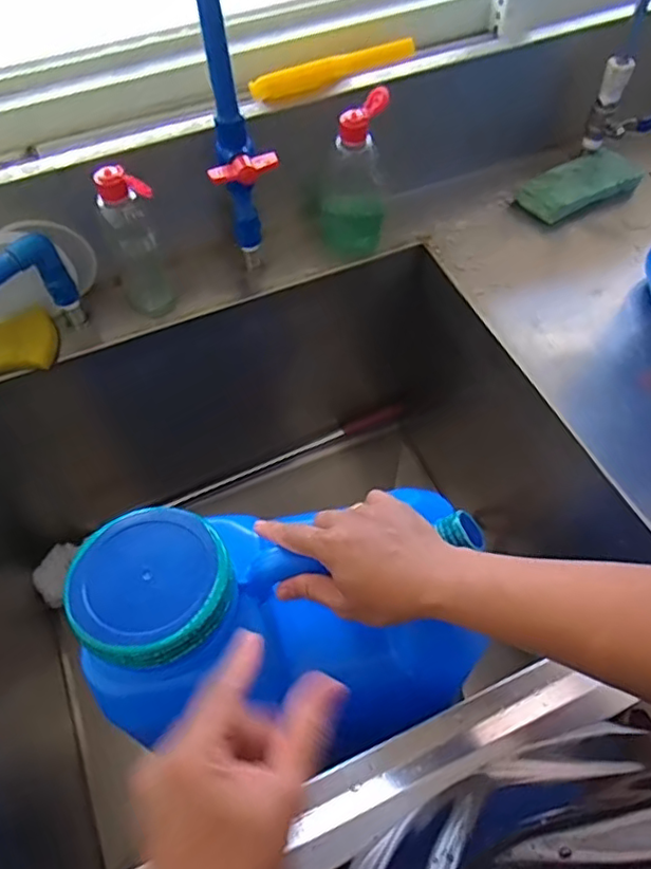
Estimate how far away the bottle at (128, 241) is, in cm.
62.4
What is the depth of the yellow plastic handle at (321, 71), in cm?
64.6
